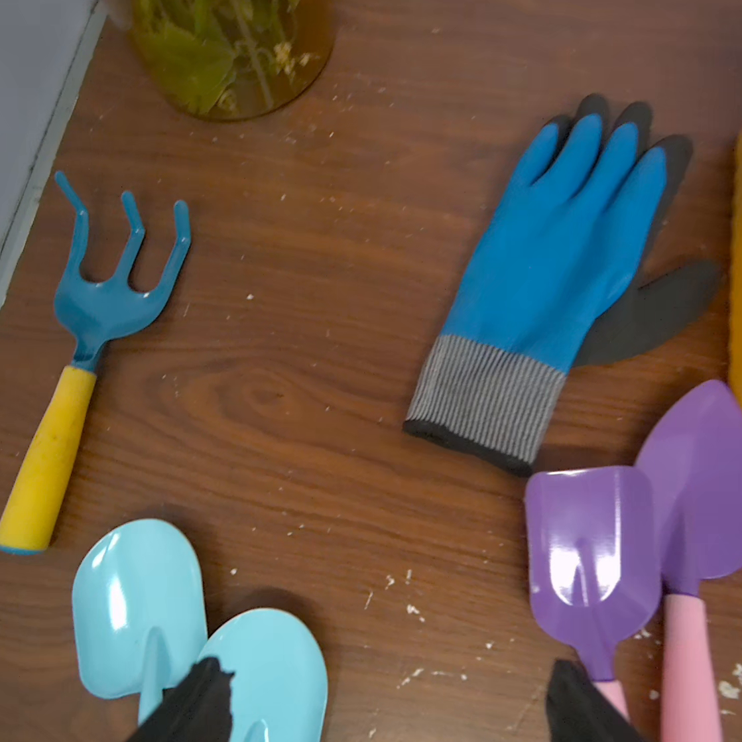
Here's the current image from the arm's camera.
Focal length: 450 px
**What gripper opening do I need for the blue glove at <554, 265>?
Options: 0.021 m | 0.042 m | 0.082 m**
0.082 m

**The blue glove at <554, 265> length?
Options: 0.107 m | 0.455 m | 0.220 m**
0.220 m

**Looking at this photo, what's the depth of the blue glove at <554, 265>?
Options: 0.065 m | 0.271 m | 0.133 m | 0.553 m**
0.271 m

